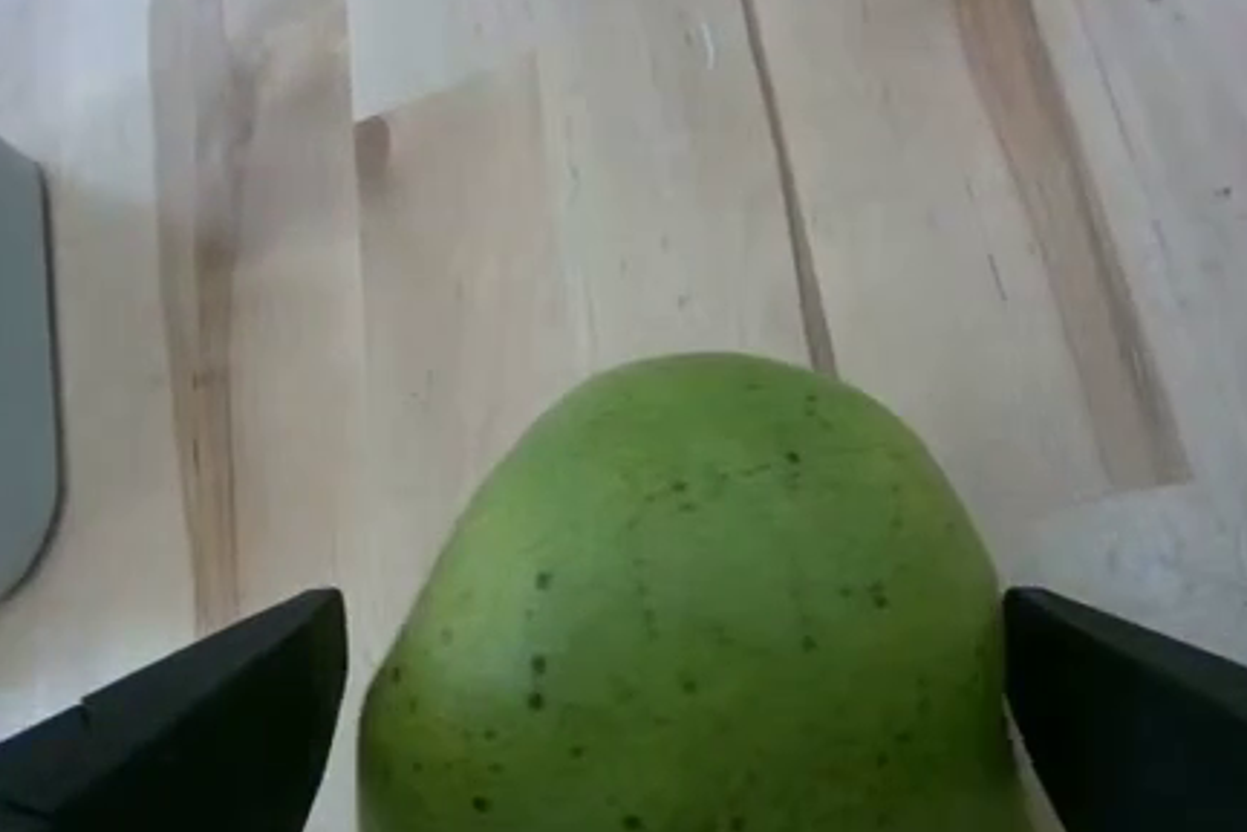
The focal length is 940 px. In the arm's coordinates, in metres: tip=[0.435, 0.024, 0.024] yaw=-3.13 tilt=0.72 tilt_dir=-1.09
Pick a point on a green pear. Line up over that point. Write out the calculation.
Green pear: at (691, 651)
Going straight down, the gripper lands at: (680, 622)
Gap right in the picture ≈ 0.008 m
Gap up in the picture ≈ -0.005 m
Picture right, in the arm's axes = (cos(yaw), sin(yaw)) = (cos(-3.13), sin(-3.13)) = (-1.000, -0.012)
Picture up, in the arm's axes = (-sin(yaw), cos(yaw)) = (0.012, -1.000)
Move = gap right × picture right + gap up × picture up = 0.008 × (-1.000, -0.012) + (-0.005) × (0.012, -1.000) = (-0.008, 0.005) m
New position = tip + move = (0.435, 0.024) + (-0.008, 0.005) = (0.427, 0.029) m
Length of the move = √((-0.008)² + 0.005²) = 0.009 m
Lined up already (within 0.02 m)? 0.009 < 0.02, so yes
